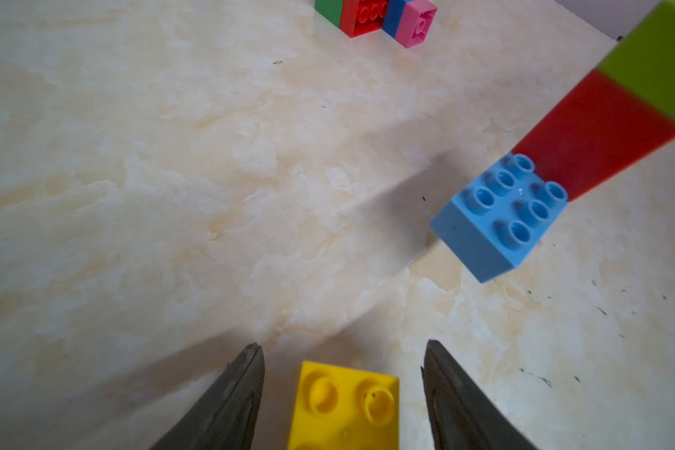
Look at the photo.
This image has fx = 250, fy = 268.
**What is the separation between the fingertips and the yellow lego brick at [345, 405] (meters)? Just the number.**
0.022

